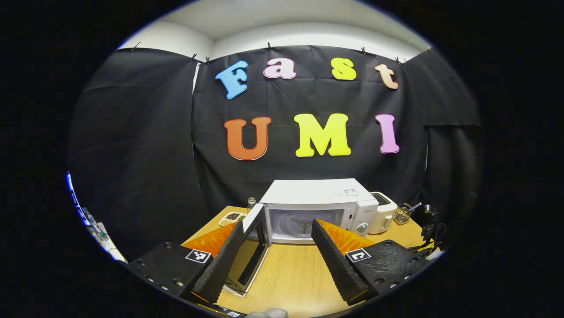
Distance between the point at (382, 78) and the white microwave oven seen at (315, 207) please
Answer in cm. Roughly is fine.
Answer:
112 cm
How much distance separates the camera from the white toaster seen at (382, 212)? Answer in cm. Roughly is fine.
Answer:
43 cm
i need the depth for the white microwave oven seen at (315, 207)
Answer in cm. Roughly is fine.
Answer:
41 cm
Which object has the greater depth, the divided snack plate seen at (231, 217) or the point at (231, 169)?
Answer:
the point at (231, 169)
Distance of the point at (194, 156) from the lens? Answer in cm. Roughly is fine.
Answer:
87 cm
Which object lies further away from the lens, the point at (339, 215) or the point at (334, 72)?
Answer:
the point at (334, 72)
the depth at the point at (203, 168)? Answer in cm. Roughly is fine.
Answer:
90 cm
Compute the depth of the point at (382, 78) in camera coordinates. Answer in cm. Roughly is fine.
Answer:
67 cm
